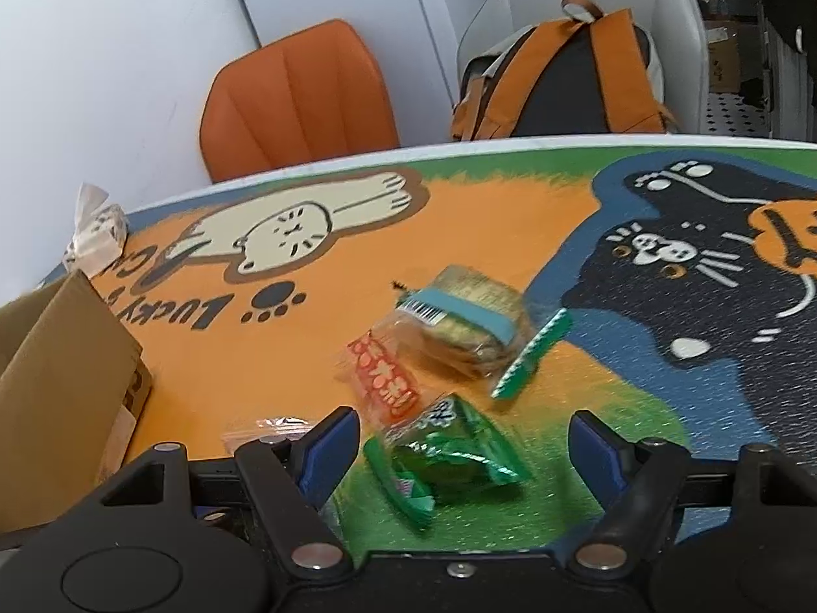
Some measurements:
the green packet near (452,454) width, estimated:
1.8 inches
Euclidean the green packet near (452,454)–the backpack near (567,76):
24.6 inches
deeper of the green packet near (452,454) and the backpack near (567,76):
the backpack
